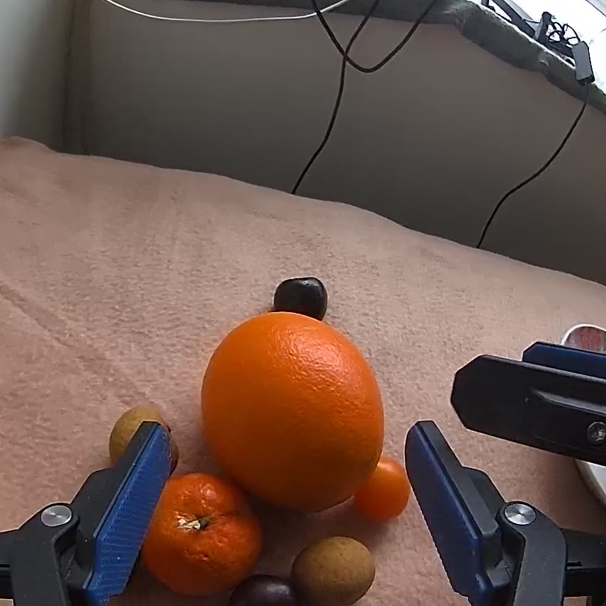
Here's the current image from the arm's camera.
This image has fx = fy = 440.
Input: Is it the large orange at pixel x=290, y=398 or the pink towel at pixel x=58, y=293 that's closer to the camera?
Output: large orange
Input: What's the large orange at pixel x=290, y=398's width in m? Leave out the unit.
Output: 0.067
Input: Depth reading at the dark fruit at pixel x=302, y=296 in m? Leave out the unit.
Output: 0.216
